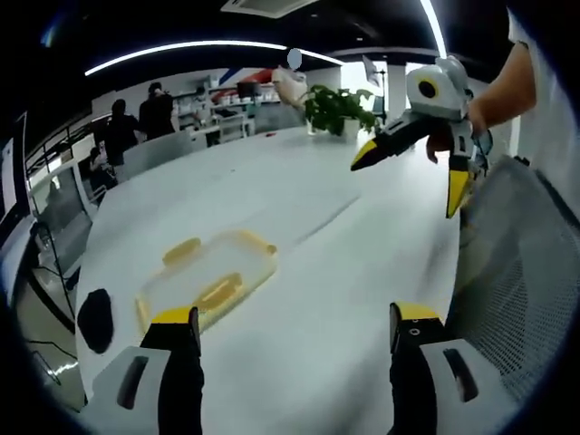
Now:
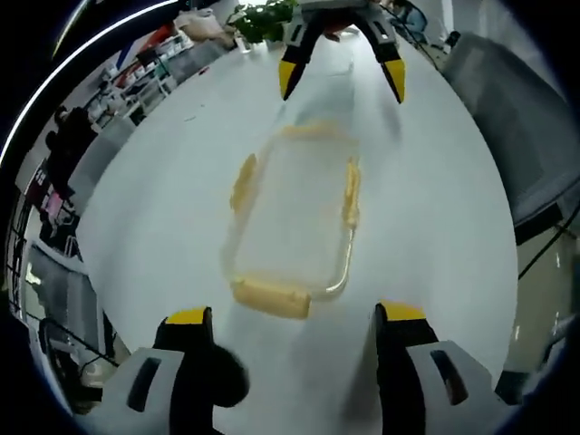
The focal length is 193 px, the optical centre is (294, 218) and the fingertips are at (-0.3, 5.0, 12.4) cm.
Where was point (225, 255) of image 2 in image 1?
[147, 286]
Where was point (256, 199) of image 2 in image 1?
[185, 269]
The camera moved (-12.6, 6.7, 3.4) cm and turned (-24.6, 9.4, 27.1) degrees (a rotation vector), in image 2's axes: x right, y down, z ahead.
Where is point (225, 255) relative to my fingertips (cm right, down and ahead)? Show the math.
In image 1: (147, 286)
Lens distortion: too large to triangulate
Estimated depth ≈ 17.6 cm
Right of the camera ≈ -6.7 cm
Down from the camera ≈ 3.5 cm
Offset = (right, down, depth) − fingertips = (-6.7, 3.5, 17.6) − (-0.3, 5.0, 12.4) = (-6.4, -1.5, 5.2) cm
Is that point where the fingertips would close? no
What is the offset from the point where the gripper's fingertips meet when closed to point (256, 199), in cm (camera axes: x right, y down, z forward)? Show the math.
In image 1: (185, 269)
Lens distortion: too large to triangulate
Estimated depth ≈ 19.7 cm
Right of the camera = (x − centre x) × depth / focal length = (256 − 294) × 19.7 / 193 = -3.9 cm
Down from the camera = (y − centre y) × depth / focal length = (199 − 218) × 19.7 / 193 = -1.9 cm
Offset = (right, down, depth) − fingertips = (-3.9, -1.9, 19.7) − (-0.3, 5.0, 12.4) = (-3.6, -6.9, 7.3) cm
Is that point where the fingertips would close? no
